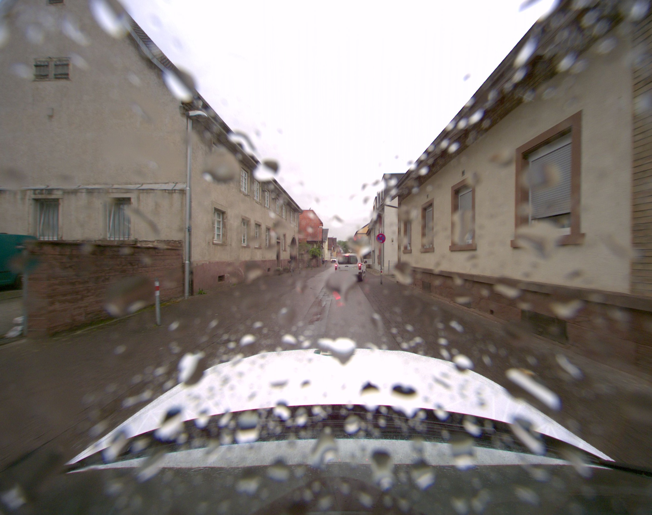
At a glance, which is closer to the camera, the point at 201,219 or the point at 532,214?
the point at 532,214

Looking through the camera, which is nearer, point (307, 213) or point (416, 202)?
point (416, 202)

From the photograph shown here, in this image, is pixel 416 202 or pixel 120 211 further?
pixel 416 202

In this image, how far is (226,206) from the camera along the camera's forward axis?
11.6 m

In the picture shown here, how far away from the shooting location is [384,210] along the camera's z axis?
23.5 meters

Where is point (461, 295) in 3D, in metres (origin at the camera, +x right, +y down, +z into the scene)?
(3.92, 1.16, 7.28)

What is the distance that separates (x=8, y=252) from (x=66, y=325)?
590 centimetres

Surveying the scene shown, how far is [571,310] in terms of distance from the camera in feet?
12.8

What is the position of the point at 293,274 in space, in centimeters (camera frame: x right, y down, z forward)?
(-311, 154, 2054)

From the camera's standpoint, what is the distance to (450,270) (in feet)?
26.4

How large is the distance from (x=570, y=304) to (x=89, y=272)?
8880 mm

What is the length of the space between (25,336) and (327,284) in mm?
12429

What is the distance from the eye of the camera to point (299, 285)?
13.3m

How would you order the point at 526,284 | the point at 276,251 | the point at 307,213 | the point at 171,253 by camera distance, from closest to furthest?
the point at 526,284 < the point at 171,253 < the point at 276,251 < the point at 307,213

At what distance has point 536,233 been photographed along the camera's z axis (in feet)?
15.8

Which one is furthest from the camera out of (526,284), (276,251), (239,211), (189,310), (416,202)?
(276,251)

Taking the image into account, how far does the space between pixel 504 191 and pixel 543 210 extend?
40.3 inches

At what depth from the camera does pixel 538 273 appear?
4.54 metres

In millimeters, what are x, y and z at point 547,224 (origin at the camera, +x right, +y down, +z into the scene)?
(4637, -664, 5215)

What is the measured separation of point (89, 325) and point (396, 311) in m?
7.04

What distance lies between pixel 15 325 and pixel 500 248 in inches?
399

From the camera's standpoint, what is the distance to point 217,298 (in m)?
8.62

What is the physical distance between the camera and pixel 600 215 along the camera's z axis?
139 inches
